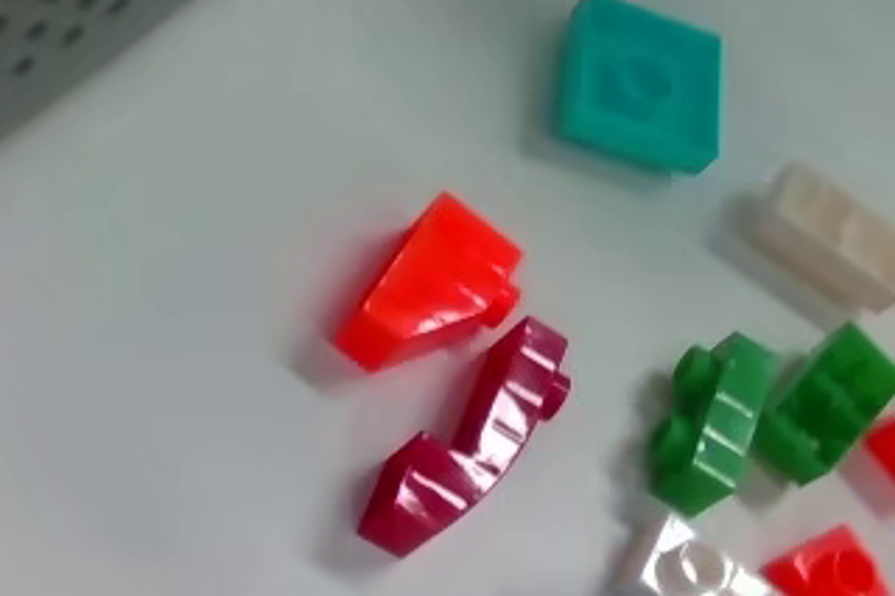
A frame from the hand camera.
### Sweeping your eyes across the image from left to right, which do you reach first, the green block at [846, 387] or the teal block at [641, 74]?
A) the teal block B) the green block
A

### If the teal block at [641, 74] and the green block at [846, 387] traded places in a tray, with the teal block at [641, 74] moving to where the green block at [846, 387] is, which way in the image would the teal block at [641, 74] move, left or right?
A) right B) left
A

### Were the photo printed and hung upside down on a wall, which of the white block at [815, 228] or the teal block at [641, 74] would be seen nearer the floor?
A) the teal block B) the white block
A

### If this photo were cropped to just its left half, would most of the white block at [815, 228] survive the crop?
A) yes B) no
B

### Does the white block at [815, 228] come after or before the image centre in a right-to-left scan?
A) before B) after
A

